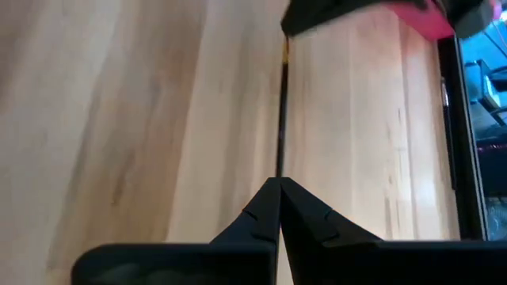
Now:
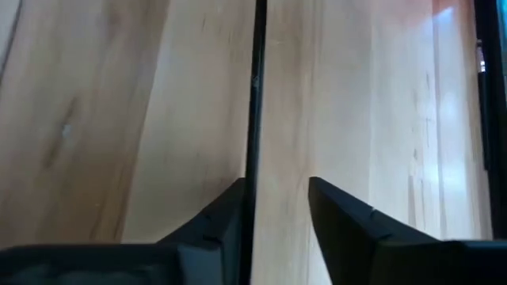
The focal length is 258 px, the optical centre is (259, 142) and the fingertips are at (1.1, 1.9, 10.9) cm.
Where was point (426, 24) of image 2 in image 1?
[396, 68]
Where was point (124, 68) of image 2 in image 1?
[164, 126]
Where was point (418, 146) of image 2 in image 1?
[392, 172]
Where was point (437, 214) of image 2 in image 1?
[411, 229]
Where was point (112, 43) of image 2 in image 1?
[155, 107]
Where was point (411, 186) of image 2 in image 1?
[388, 207]
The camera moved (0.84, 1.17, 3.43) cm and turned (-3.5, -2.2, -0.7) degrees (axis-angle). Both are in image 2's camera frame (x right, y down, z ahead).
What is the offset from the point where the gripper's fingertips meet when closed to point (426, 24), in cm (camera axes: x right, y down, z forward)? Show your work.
In image 1: (396, 68)
Lens distortion: small
Without the rotation = (396, 68) rotated by (3.5, 2.2, 0.7) degrees = (413, 51)
Disparity in y = 51 - 24 = 27 px
Pixels from centre = 51 - 142 = -91 px
Depth = (focal length · move down - pixels from centre · move ahead) / disparity = (258 · 1.17 - (-91) · 3.43) / 27 = (301.86 - (-312.13)) / 27 = 613.99 / 27 = 22.7 cm
Right of the camera ≈ 14.9 cm
Down from the camera ≈ -10.6 cm
Offset = (right, down, depth) - fingertips = (14.9, -10.6, 22.7) - (1.1, 1.9, 10.9) = (13.8, -12.5, 11.8) cm
If I closed now, would that point be between the fingertips? no
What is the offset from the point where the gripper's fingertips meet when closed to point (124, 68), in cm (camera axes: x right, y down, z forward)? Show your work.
In image 1: (164, 126)
Lens distortion: small
Without the rotation = (164, 126) rotated by (3.5, 2.2, 0.7) degrees = (175, 109)
Disparity in x = 175 - 124 = 51 px
Pixels from centre = 175 - 259 = -84 px
Depth = (focal length · move right - pixels from centre · move ahead) / disparity = (258 · 0.84 - (-84) · 3.43) / 51 = (216.72 - (-288.12)) / 51 = 504.84 / 51 = 9.9 cm
Right of the camera = (x - centre x) · depth / focal length = (124 - 259) · 9.9 / 258 = -5.2 cm
Down from the camera = (y - centre y) · depth / focal length = (68 - 142) · 9.9 / 258 = -2.8 cm
Offset = (right, down, depth) - fingertips = (-5.2, -2.8, 9.9) - (1.1, 1.9, 10.9) = (-6.3, -4.7, -1.0) cm
If I closed now, would that point be between the fingertips? no
